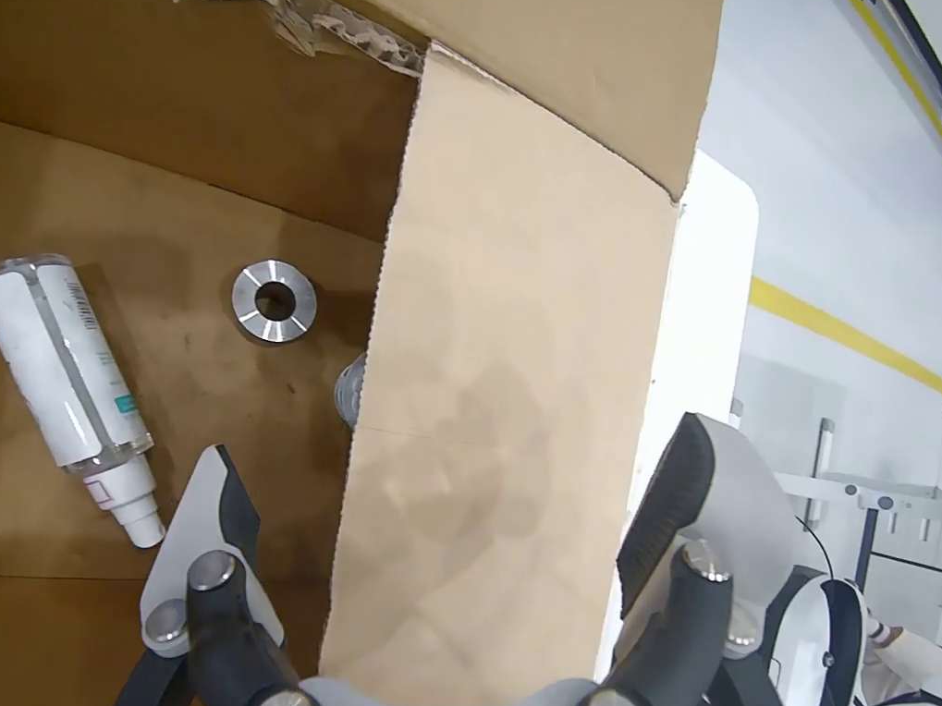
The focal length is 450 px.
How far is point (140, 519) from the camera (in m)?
0.23
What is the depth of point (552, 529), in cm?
17.5
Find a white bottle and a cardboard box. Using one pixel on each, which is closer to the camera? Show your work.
White bottle: pixel (68, 368), depth ≈ 19.7 cm
Cardboard box: pixel (121, 33), depth ≈ 15.3 cm
Depths: 15.3 < 19.7
Closer: cardboard box
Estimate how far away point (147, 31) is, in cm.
15.2
